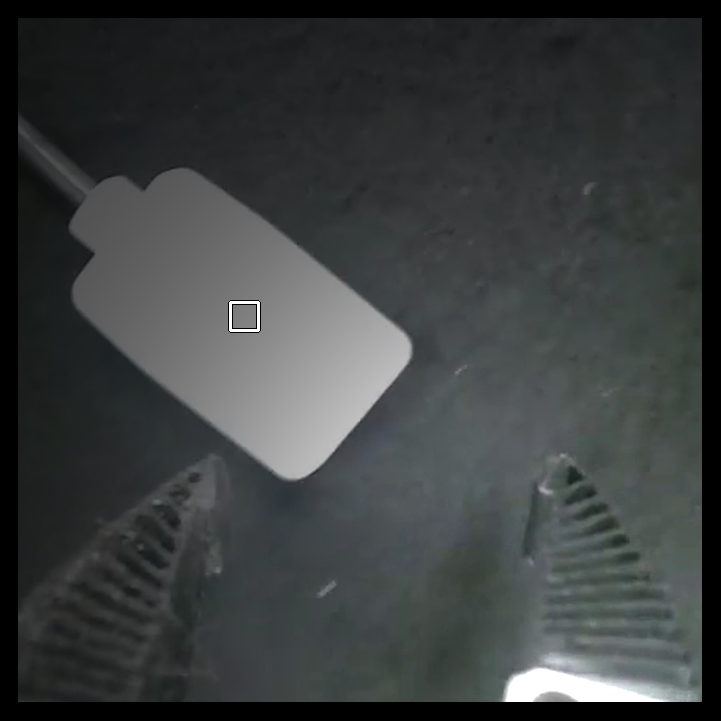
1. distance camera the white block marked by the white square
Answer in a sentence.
In camera coordinates, the white block marked by the white square has a depth of 11.3 cm.
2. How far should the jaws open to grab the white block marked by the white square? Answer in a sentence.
The real width of the white block marked by the white square is roughly 3.1 cm.
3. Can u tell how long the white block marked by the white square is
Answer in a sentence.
The estimate for the length of the white block marked by the white square is 5.6 cm.
